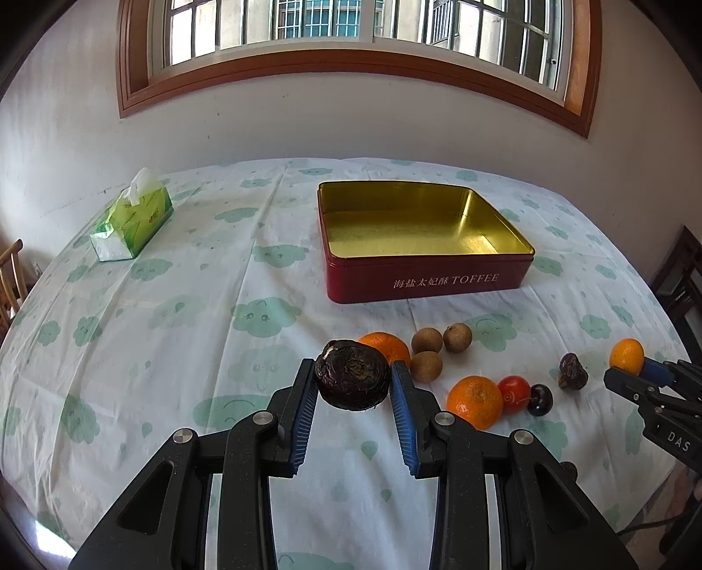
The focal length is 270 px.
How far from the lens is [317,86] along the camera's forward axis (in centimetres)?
52.7

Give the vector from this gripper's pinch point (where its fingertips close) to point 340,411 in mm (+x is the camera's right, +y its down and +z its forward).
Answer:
(-9, 47, 49)

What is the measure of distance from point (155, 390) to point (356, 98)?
0.721m

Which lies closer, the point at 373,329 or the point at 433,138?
the point at 373,329

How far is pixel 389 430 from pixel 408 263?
0.446 feet

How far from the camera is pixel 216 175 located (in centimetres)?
49.2

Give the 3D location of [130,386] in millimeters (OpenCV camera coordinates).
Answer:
(-196, 79, 168)

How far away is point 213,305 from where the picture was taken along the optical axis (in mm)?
241

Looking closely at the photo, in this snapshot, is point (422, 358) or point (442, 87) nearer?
point (422, 358)

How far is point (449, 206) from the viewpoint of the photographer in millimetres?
382

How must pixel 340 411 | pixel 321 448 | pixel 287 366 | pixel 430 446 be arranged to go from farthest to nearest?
pixel 287 366, pixel 340 411, pixel 321 448, pixel 430 446

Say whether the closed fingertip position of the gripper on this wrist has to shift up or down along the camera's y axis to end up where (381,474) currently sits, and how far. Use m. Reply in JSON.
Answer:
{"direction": "down", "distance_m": 0.080}

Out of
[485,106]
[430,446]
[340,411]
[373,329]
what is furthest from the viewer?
[485,106]

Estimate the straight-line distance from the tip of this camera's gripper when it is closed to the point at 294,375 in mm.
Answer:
85

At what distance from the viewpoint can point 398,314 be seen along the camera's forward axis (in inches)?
9.70

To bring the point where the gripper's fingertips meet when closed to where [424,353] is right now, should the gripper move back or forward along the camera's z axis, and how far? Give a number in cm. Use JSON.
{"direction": "forward", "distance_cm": 6.4}

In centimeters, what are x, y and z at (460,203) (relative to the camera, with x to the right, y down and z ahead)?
(16.7, -14.5, 38.0)

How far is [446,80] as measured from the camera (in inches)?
19.73

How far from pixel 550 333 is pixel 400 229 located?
0.232m

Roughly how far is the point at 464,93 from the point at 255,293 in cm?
72.9

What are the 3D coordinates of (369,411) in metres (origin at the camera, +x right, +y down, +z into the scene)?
(0.011, 0.082, 0.179)

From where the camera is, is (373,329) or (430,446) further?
(373,329)

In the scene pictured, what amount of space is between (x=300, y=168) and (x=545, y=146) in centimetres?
76.7

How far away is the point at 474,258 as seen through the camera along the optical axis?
0.237m

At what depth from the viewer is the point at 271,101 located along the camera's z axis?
0.545 m

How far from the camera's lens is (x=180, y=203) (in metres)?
0.404

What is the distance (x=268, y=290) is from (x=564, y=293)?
0.372m
